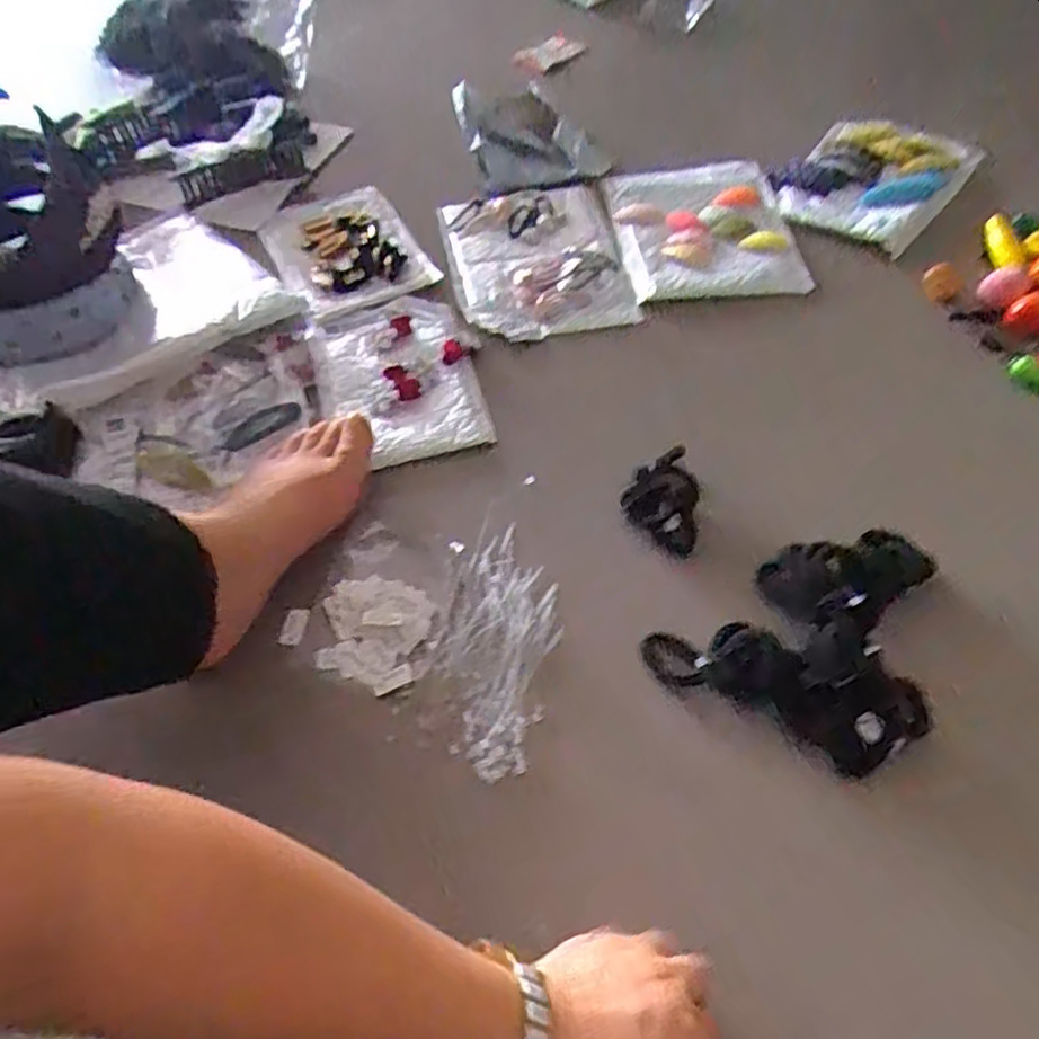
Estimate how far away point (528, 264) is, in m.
0.719
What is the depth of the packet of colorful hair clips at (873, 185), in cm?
78.4
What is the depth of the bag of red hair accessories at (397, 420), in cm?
64.0
